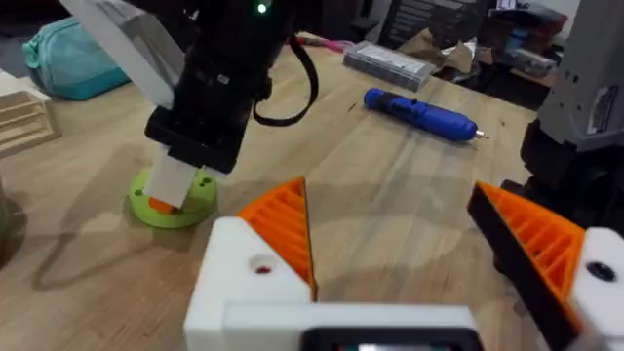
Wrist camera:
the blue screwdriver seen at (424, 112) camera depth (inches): 24.3
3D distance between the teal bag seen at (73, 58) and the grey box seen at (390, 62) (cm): 60.4
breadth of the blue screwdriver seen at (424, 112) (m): 0.045
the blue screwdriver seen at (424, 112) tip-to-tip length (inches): 9.1
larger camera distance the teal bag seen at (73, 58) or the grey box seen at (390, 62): grey box
